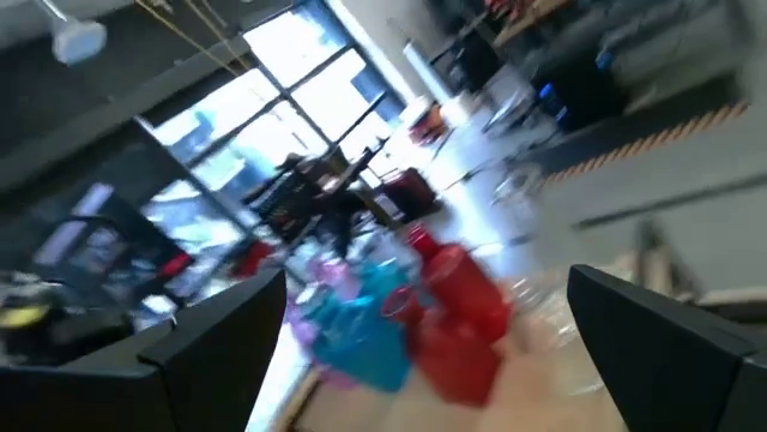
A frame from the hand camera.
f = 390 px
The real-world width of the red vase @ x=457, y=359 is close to 52 mm.
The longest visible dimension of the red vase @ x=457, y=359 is 119 mm.
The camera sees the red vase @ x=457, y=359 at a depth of 319 mm.
